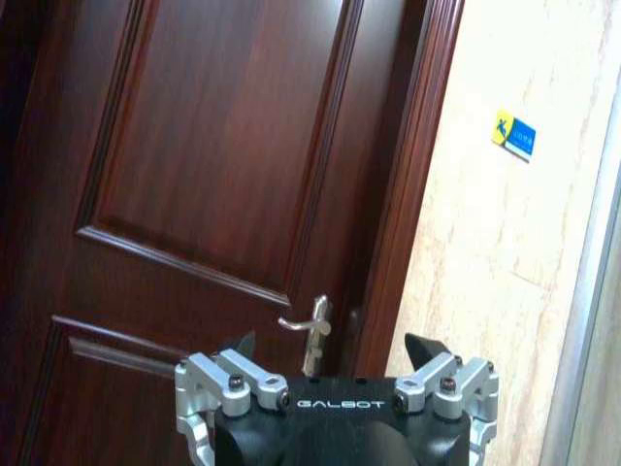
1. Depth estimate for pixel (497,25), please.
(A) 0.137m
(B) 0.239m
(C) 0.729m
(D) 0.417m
C
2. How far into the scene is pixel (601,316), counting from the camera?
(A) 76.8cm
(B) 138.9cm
A
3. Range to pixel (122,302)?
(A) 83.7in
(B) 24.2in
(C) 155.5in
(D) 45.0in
B
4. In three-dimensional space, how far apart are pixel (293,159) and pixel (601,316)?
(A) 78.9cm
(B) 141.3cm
A
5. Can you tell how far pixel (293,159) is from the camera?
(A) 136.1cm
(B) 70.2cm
B
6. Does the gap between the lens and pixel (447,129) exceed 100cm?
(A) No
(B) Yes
A
